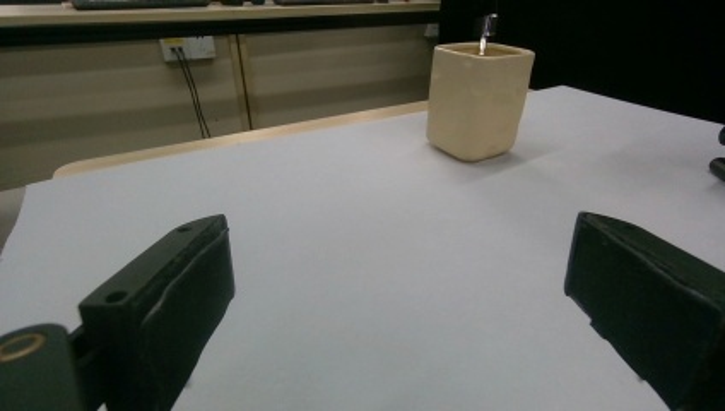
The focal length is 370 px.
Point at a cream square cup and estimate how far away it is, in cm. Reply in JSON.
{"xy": [479, 83], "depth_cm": 35.0}
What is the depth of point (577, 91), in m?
0.655
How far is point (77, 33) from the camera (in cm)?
84.1
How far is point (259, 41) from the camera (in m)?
1.419
